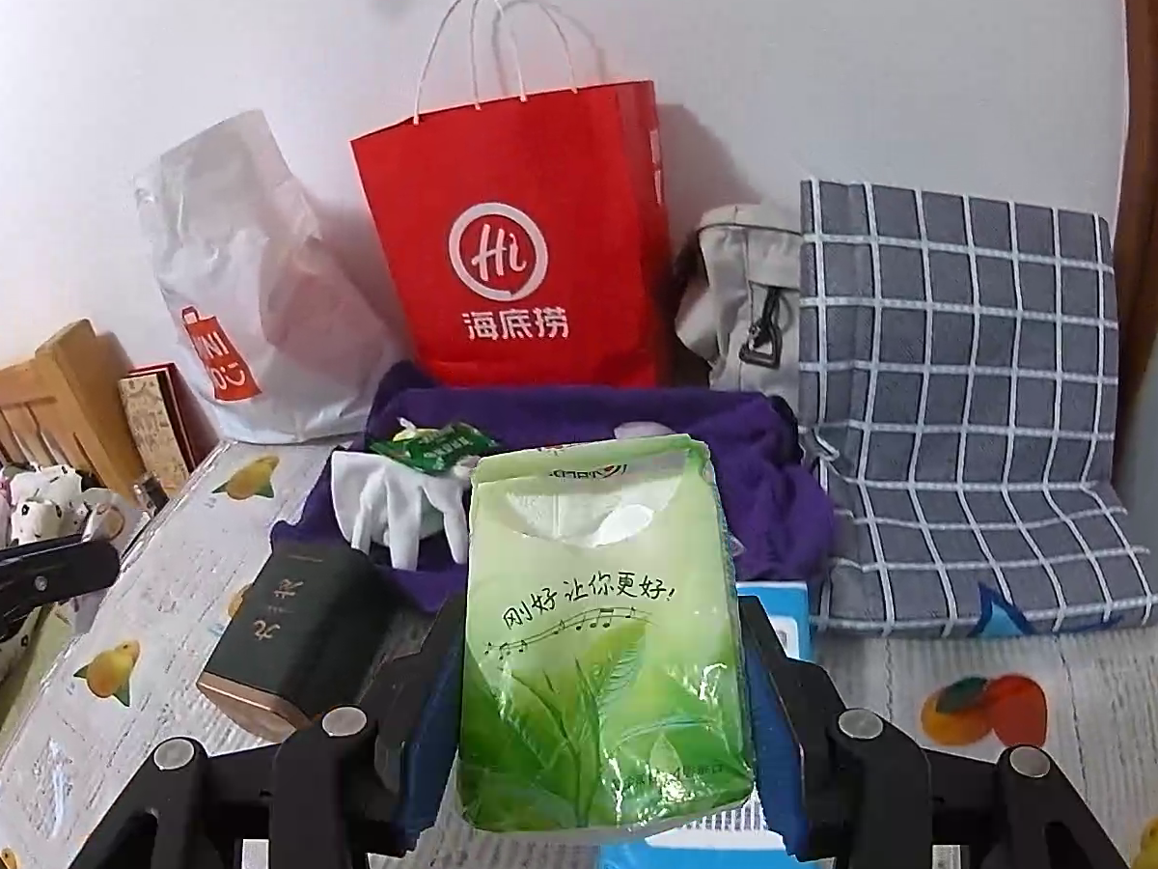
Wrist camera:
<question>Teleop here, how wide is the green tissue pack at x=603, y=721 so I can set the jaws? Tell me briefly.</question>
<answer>Roughly 0.048 m.</answer>
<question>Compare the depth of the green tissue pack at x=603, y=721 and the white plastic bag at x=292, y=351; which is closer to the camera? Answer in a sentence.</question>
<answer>It looks like the green tissue pack is nearer.</answer>
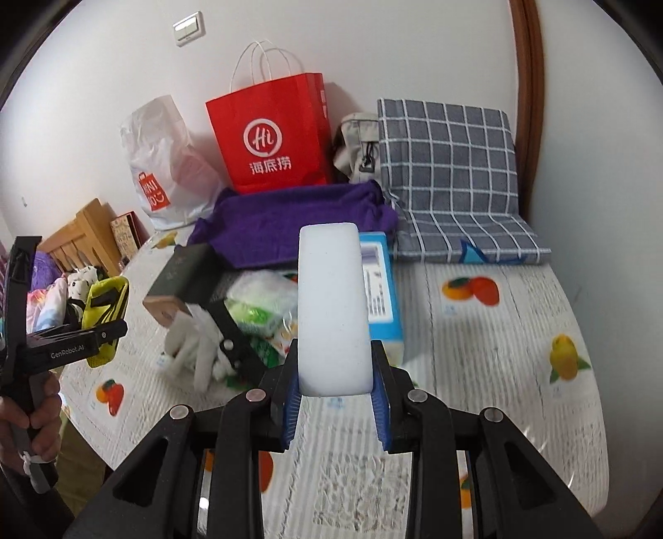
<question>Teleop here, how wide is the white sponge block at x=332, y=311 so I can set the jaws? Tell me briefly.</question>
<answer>Roughly 0.029 m.</answer>
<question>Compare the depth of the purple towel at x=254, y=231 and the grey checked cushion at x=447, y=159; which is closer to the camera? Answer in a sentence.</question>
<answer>It looks like the grey checked cushion is nearer.</answer>
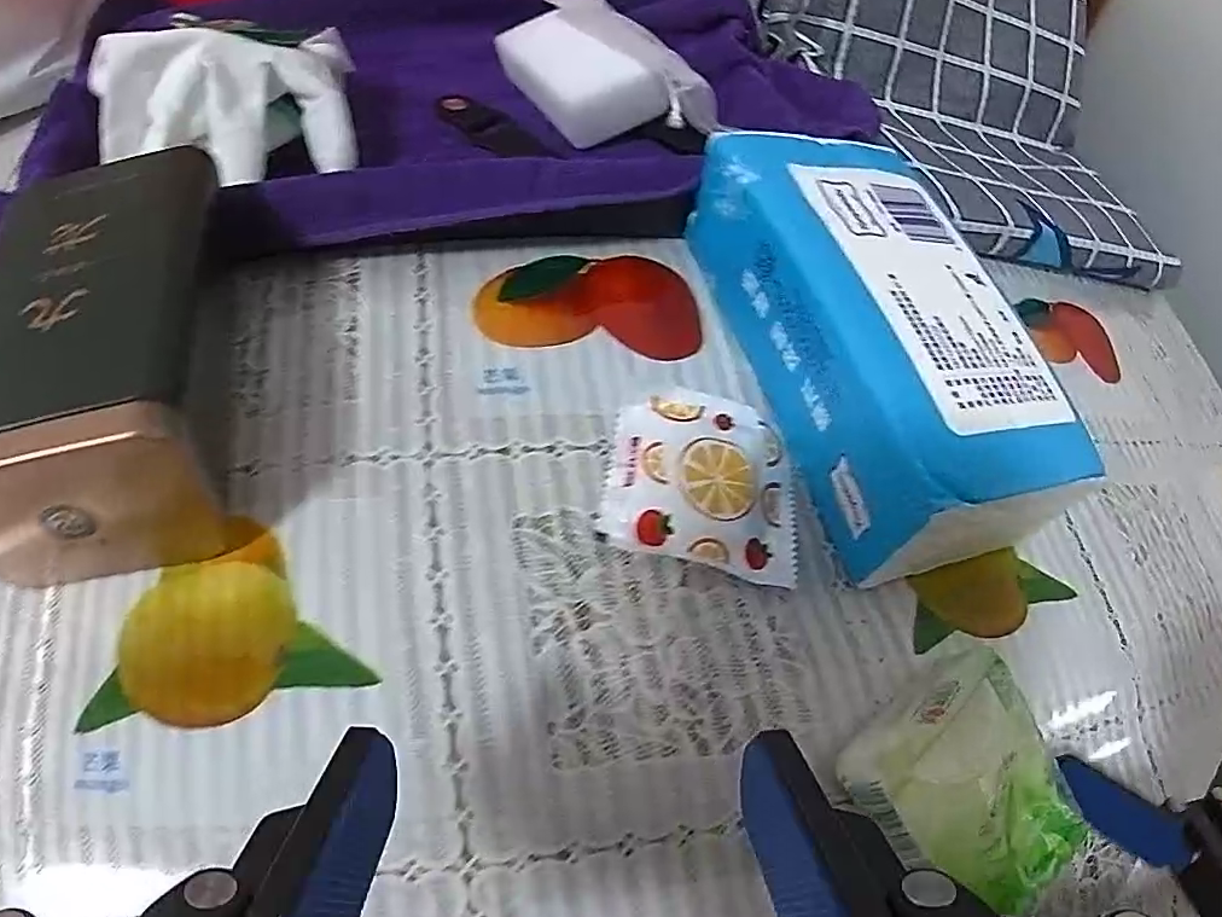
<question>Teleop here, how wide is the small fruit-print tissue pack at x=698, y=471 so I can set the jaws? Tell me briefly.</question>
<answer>Roughly 0.059 m.</answer>
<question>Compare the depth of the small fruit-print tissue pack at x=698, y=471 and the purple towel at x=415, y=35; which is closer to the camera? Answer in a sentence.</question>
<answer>It looks like the small fruit-print tissue pack is nearer.</answer>
